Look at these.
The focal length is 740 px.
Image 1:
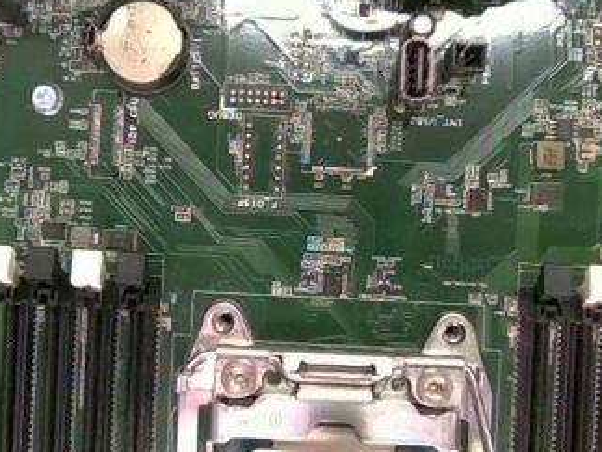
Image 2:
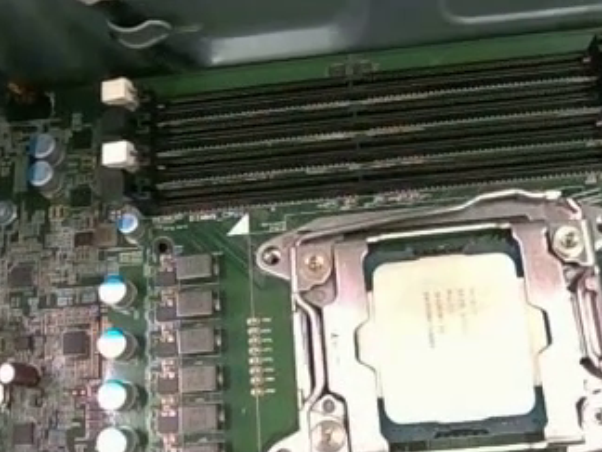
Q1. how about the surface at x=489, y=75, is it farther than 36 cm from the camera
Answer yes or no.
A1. No

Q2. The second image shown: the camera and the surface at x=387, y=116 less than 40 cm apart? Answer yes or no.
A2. Yes

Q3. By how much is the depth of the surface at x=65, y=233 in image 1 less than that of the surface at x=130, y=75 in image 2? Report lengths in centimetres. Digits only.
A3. 5.2

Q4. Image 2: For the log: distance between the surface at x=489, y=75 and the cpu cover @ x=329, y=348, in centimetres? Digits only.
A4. 9.3

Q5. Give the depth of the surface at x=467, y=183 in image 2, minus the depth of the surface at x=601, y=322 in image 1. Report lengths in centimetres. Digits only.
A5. 3.9

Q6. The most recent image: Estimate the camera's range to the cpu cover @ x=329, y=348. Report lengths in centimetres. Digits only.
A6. 19.8

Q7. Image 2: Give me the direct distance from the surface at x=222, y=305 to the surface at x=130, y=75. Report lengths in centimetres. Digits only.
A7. 8.1

